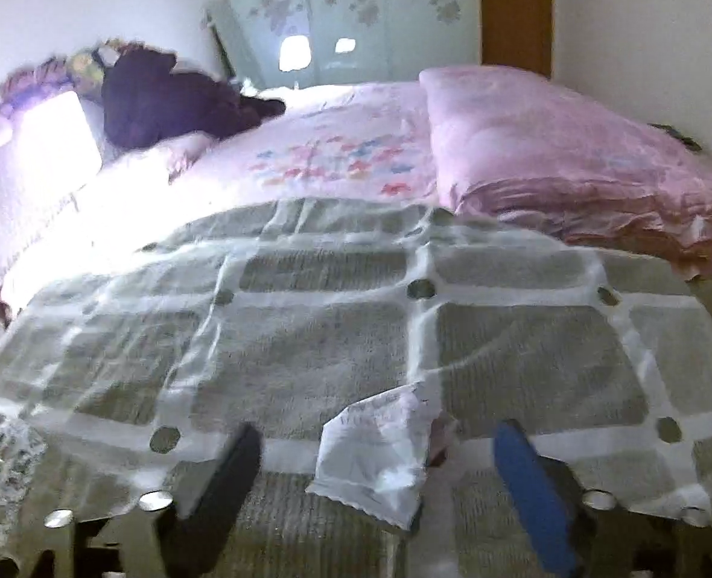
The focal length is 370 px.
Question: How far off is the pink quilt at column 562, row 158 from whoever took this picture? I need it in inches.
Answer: Somewhere near 20.0 in.

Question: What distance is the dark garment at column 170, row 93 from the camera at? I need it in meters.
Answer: About 1.144 m from the camera.

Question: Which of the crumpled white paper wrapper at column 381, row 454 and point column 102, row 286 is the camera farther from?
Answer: Point column 102, row 286, it's more distant.

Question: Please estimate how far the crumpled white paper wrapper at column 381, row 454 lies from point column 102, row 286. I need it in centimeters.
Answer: Straight line: 27.6 cm.

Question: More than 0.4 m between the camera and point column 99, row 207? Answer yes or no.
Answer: Yes.

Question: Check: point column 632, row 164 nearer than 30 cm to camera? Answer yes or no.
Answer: No.

